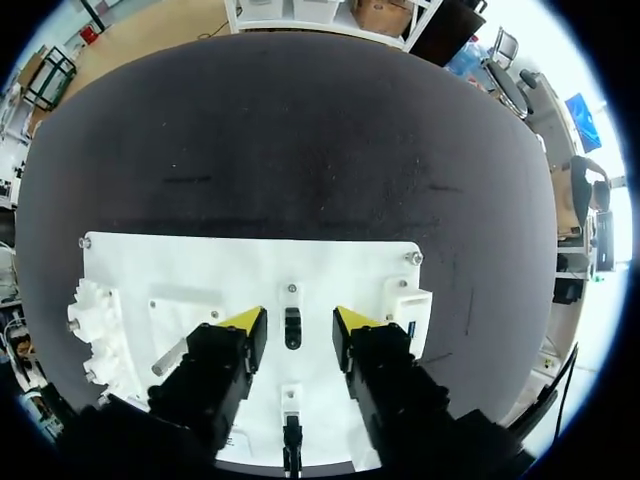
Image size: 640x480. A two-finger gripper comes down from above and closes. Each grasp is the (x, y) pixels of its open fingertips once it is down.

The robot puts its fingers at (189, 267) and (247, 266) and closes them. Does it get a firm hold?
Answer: No

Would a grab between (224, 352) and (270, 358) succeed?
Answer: No

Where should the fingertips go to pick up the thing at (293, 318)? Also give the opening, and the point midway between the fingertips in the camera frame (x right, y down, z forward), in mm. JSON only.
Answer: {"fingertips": [[266, 314], [316, 317]], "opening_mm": 31, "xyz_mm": [-10, 50, 120]}

